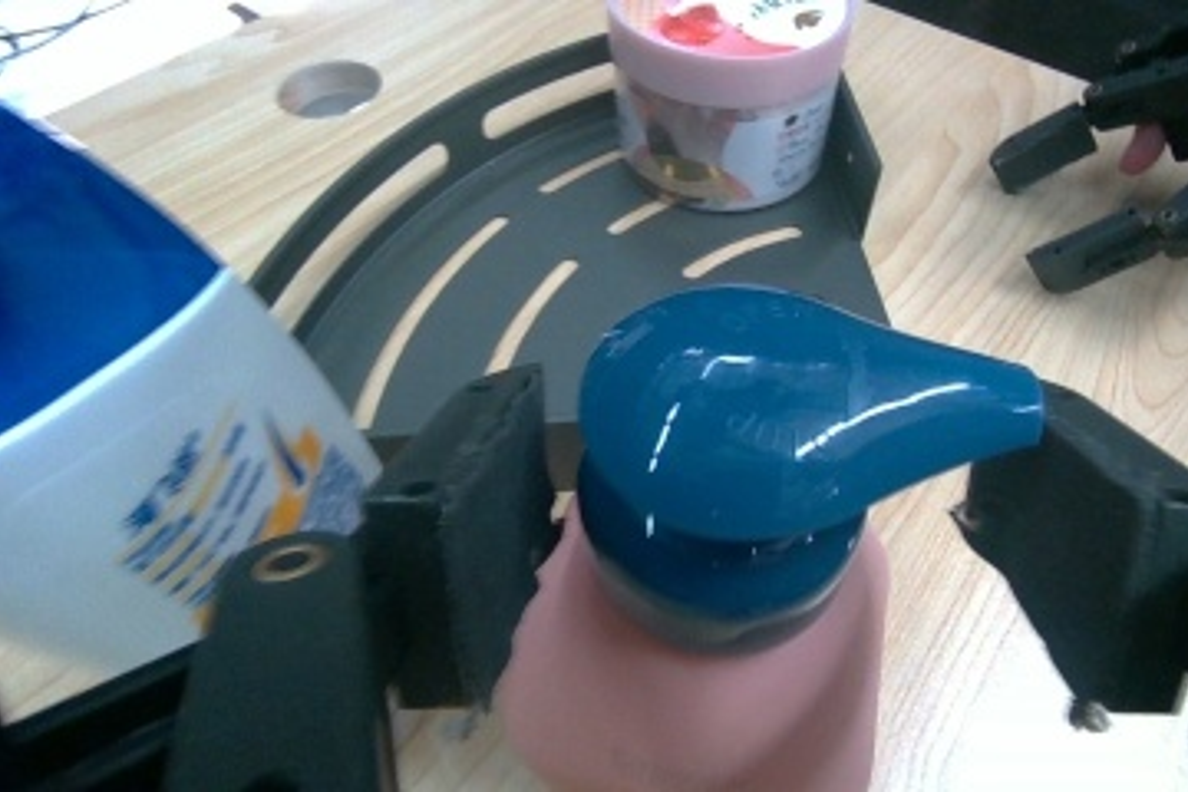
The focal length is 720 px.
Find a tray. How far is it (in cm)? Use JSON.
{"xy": [490, 275], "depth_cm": 28.3}
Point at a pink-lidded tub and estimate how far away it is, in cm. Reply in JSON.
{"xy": [727, 64], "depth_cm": 25.1}
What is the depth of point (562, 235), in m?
0.297
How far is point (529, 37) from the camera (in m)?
0.387
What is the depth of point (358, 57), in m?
0.373
